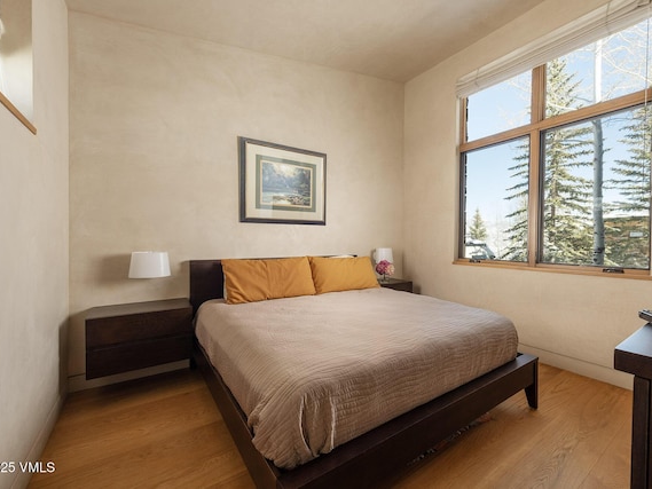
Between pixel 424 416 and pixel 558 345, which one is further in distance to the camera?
pixel 558 345

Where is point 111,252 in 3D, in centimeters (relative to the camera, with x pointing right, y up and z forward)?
(-171, -6, 256)

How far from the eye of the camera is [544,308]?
2.56 meters

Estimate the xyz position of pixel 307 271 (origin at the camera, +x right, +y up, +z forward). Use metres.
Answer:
(-0.16, -0.26, 2.89)

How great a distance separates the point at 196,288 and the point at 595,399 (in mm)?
3126

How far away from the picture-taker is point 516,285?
2778mm

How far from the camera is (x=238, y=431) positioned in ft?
4.80

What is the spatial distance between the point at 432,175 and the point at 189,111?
8.58 ft

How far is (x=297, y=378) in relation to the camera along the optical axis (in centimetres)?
119

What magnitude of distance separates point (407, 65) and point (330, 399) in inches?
143

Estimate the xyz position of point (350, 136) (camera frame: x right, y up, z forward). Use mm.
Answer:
(295, 1277, 3646)

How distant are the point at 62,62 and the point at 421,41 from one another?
2977mm

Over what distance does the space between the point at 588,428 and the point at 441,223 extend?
218 centimetres

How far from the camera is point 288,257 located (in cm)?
326

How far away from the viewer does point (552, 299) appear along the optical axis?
8.24 ft

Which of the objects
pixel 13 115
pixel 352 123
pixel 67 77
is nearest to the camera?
pixel 13 115

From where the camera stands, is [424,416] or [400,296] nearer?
[424,416]

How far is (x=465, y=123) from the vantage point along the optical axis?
3.34m

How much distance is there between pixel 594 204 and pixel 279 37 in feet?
10.1

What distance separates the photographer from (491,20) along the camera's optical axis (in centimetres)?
267

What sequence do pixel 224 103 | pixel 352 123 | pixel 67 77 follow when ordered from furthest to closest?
pixel 352 123 → pixel 224 103 → pixel 67 77

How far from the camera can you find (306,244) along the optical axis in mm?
3381
